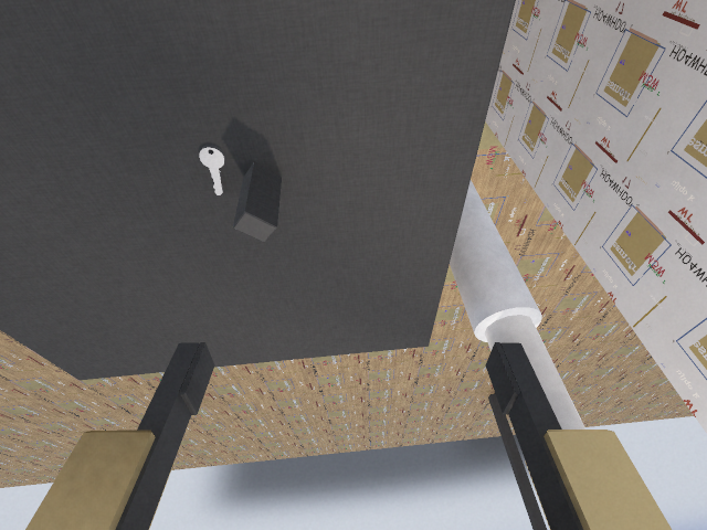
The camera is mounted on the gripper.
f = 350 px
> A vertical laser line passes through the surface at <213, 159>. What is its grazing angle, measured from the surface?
about 89 deg
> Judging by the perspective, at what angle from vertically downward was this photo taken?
about 49 deg
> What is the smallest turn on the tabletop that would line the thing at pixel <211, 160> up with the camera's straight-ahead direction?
about 4 deg
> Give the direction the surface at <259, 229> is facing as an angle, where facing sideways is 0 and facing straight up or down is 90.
about 90 deg
